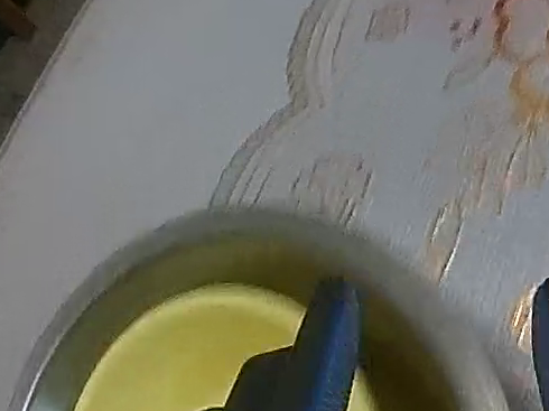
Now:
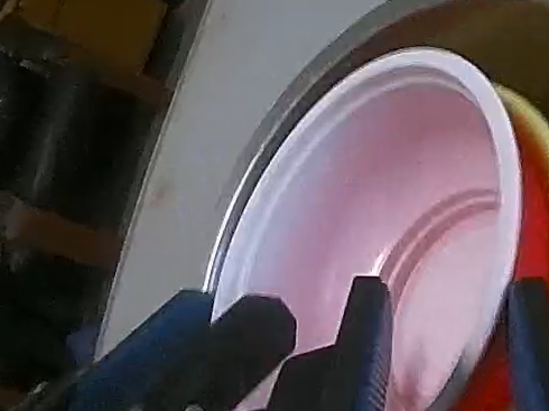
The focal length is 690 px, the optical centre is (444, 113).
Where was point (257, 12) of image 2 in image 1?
[112, 73]
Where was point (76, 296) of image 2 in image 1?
out of view
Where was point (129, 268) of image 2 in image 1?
out of view
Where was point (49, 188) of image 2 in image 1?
out of view
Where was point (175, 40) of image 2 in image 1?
out of view
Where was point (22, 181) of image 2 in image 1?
out of view
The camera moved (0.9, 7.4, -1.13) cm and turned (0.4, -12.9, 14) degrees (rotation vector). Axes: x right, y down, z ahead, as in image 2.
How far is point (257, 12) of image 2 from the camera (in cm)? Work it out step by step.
Same point in image 1: (112, 73)
Lens distortion: too large to triangulate
Depth by eye ≈ 38.8 cm
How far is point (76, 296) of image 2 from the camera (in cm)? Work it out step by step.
Same point in image 1: out of view, so can't triangulate
Depth by eye ≈ 208.0 cm
